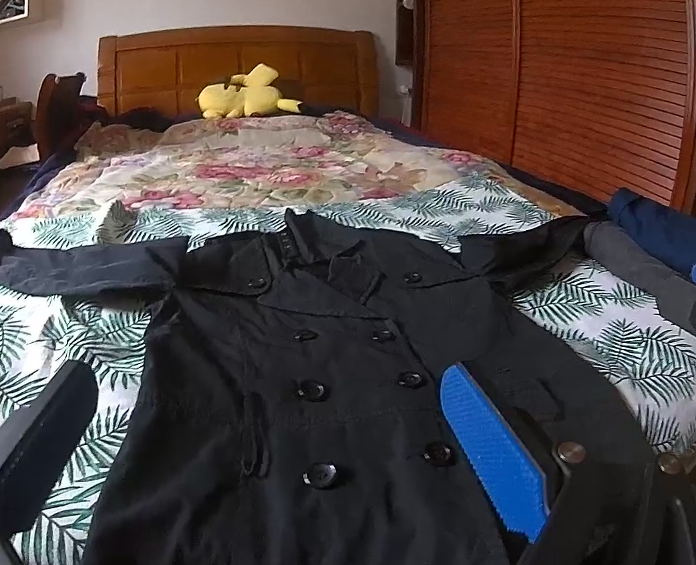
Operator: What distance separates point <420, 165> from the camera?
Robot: ~1126 millimetres
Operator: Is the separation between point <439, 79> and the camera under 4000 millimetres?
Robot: Yes
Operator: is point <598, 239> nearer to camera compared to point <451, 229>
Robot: Yes
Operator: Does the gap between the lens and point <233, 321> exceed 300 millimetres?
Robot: Yes
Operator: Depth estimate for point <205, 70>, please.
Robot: ~1718 millimetres
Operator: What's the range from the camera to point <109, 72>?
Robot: ~1562 millimetres
